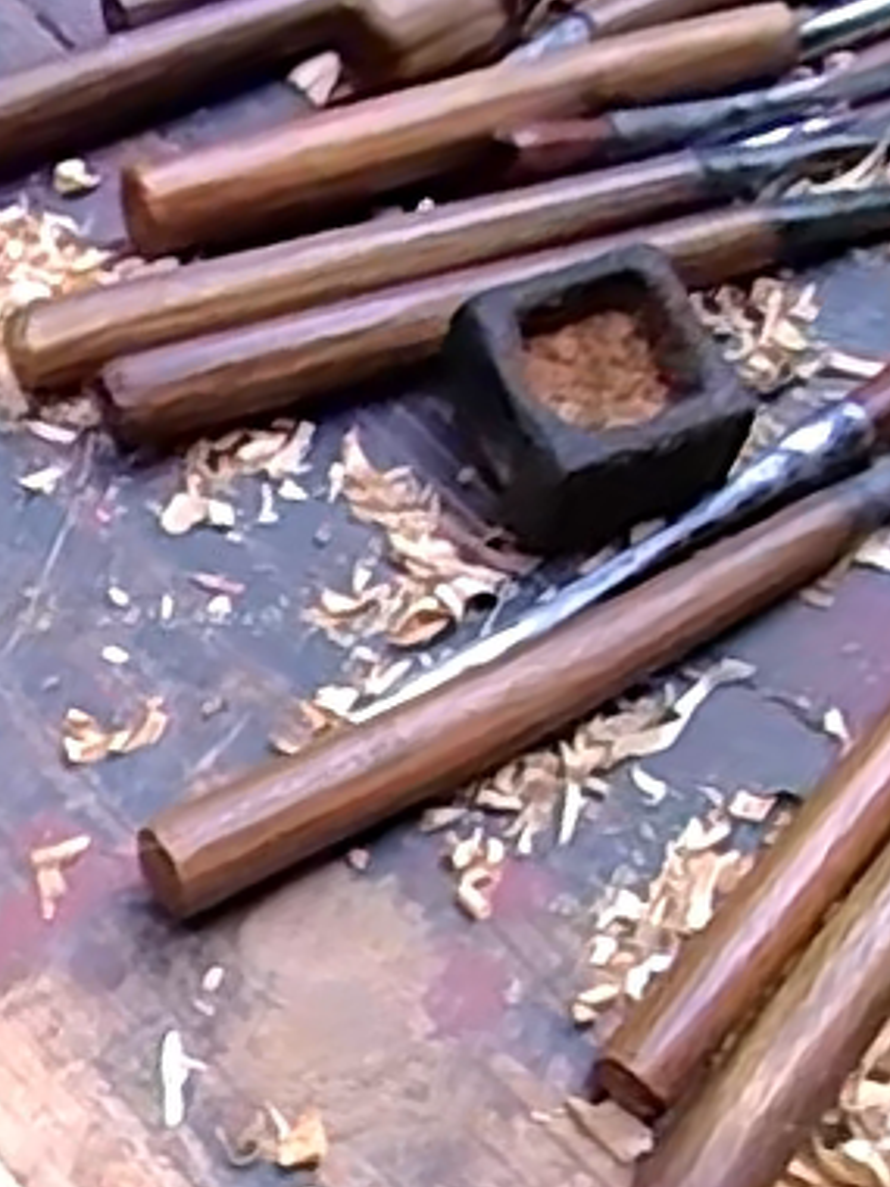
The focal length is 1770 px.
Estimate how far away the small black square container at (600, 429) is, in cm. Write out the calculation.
Endpoints: (459, 461), (708, 328)
Physical size ≈ 5.7 cm
Apparent size = √((708 - 459)² + (461 - 328)²) = 282 px
Distance from the camera = focal length · physical size / apparent size = 1770 · 5.7 / 282 = 35.8 cm
